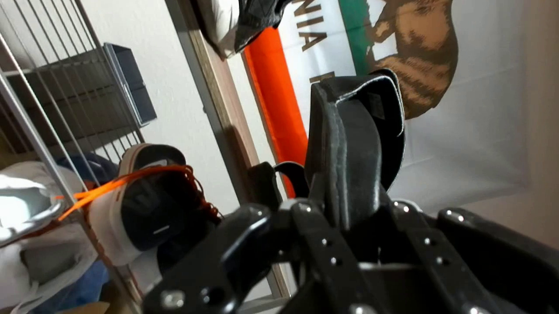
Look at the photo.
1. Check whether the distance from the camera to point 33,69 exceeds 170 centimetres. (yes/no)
No
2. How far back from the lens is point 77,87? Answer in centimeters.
82.9 centimetres
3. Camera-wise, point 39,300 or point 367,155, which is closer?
Point 367,155
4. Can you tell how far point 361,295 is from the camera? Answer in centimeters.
7.5 centimetres
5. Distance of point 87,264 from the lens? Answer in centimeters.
54.0 centimetres
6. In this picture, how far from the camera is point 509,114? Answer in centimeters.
111.7 centimetres
